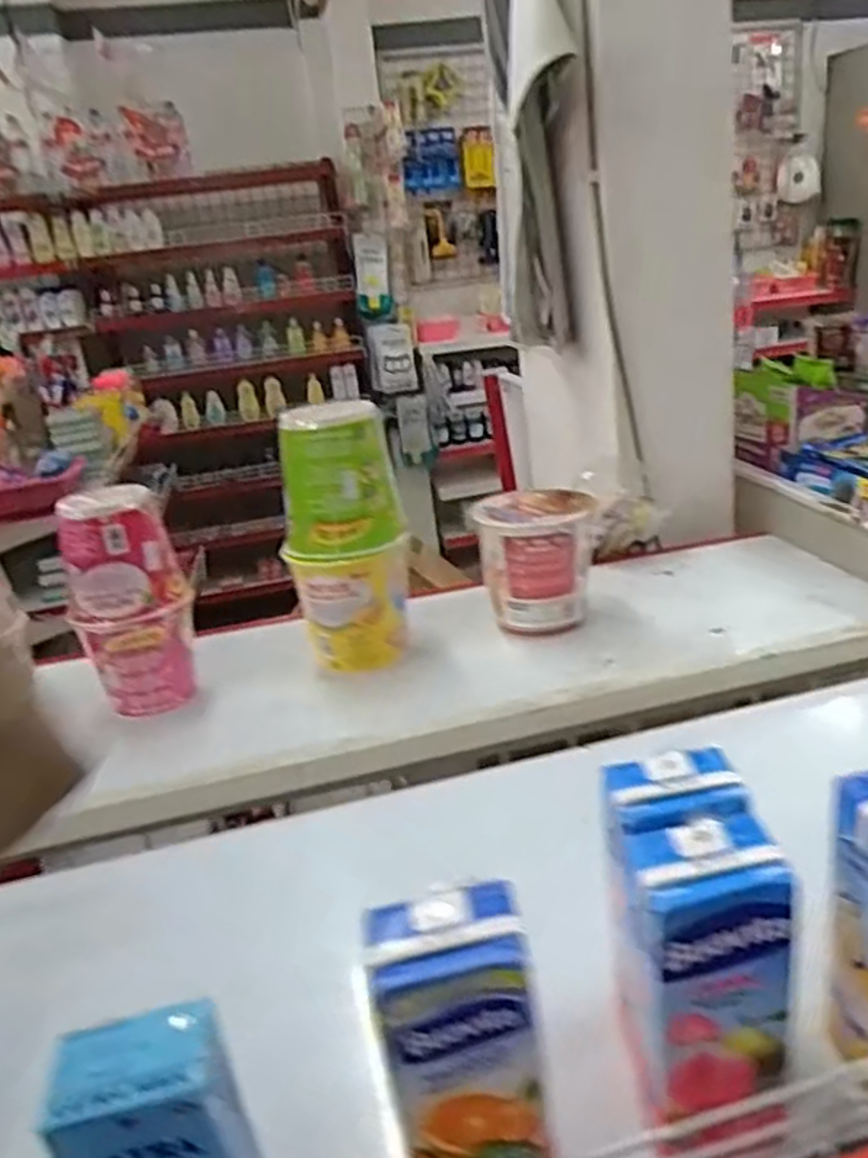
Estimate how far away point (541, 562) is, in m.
0.754
